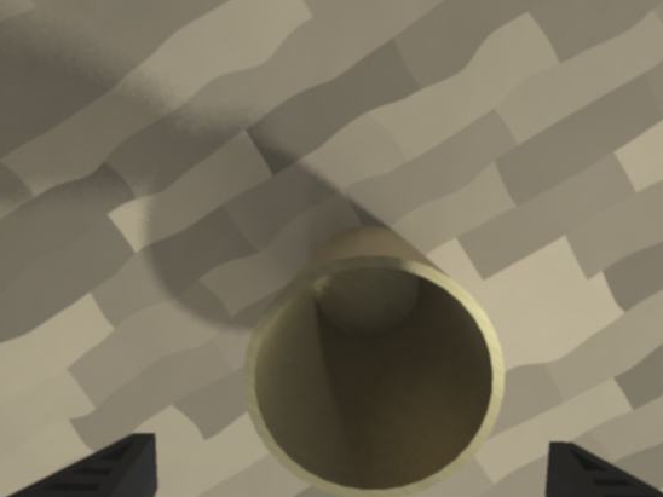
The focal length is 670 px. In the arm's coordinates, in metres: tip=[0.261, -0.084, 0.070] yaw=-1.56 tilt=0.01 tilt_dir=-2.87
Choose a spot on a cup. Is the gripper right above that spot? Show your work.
Cup: at (373, 370)
Going straight down, the gripper lands at: (352, 271)
Gap right in the image ≈ 0.008 m
Gap up in the image ≈ -0.029 m
Image right, in the arm's axes = (cos(yaw), sin(yaw)) = (cos(-1.56), sin(-1.56)) = (0.011, -1.000)
Image up, in the arm's axes = (-sin(yaw), cos(yaw)) = (1.000, 0.011)
Move = gap right · image right + gap up · image up = 0.008 · (0.011, -1.000) + (-0.029) · (1.000, 0.011) = (-0.029, -0.008) m
Goal = tip + move = (0.261, -0.084) + (-0.029, -0.008) = (0.232, -0.092) m
Distance to move = √((-0.029)² + (-0.008)²) = 0.030 m
Lined up (within 0.02 m)? 0.030 ≥ 0.02, so no
